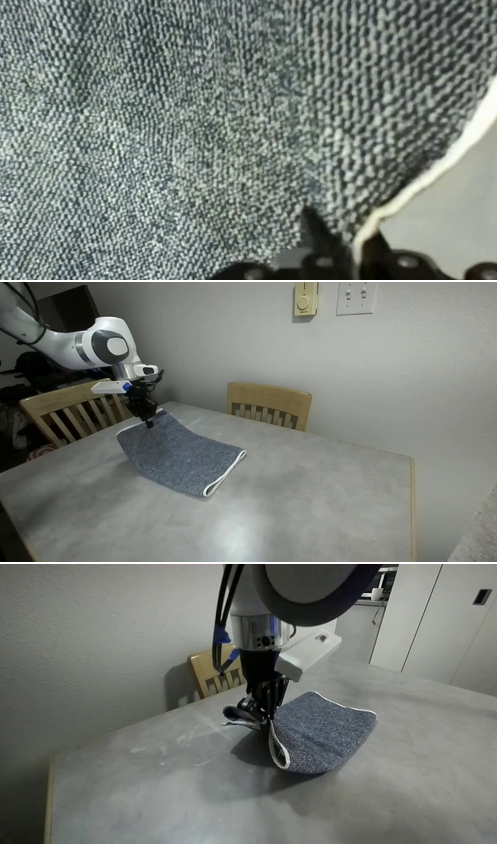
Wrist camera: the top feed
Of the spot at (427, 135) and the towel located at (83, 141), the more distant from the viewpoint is the towel located at (83, 141).
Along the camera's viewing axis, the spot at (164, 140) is 244 mm out.
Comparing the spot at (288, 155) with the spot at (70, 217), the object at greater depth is the spot at (70, 217).
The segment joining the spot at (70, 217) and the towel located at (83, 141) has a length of 42 mm.
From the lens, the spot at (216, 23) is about 226 mm away.
